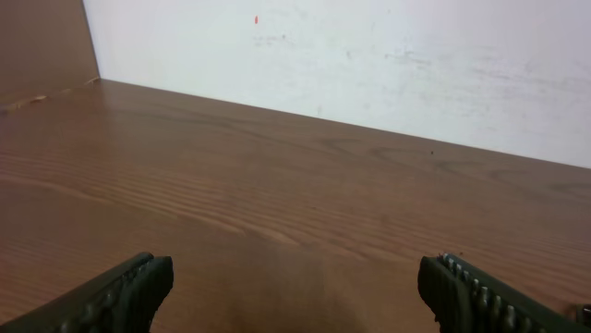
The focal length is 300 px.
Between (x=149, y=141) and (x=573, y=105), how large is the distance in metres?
0.729

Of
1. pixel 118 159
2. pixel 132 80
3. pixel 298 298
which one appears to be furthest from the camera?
pixel 132 80

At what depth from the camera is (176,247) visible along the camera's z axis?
0.300m

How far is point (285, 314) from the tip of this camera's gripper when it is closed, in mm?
185

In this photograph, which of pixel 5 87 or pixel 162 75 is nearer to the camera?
pixel 5 87

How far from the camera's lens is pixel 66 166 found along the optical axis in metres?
0.387

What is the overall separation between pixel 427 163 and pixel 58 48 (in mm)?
695

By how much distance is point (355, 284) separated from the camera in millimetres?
288

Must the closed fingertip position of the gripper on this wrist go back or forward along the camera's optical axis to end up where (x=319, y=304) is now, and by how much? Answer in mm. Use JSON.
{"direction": "forward", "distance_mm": 171}

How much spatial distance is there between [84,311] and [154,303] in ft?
0.108

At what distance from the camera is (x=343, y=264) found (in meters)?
0.307

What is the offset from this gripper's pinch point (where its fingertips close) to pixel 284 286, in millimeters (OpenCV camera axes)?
(-11, 77, 182)

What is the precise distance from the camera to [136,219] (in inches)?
12.77

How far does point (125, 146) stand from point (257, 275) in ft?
0.990

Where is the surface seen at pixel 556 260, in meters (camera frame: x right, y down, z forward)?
(0.302, 0.109, 0.346)

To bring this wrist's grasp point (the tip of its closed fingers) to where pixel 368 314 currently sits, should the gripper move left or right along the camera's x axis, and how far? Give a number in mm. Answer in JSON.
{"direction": "right", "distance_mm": 64}

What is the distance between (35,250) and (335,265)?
0.286 metres

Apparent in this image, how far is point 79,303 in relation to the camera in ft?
0.202

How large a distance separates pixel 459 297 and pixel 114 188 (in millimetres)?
390

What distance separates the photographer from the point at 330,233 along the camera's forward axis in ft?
1.120

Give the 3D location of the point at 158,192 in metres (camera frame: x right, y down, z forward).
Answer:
(-0.170, 0.032, 0.365)

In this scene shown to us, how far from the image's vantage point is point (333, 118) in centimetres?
61.4

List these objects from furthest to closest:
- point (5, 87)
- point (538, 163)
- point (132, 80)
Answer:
point (132, 80), point (538, 163), point (5, 87)

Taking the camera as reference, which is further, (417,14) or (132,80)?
(132,80)

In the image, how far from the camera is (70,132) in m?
0.458

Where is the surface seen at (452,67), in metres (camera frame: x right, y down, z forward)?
(0.276, -0.177, 0.529)

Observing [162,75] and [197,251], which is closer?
[197,251]
